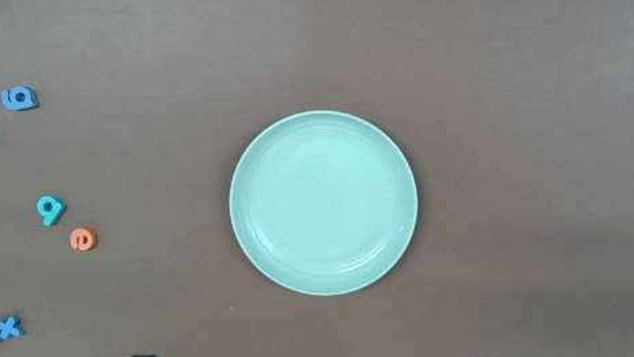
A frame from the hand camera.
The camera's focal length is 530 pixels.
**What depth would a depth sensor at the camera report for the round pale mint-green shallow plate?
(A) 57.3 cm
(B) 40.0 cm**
(A) 57.3 cm

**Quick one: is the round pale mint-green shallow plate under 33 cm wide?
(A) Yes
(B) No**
(A) Yes

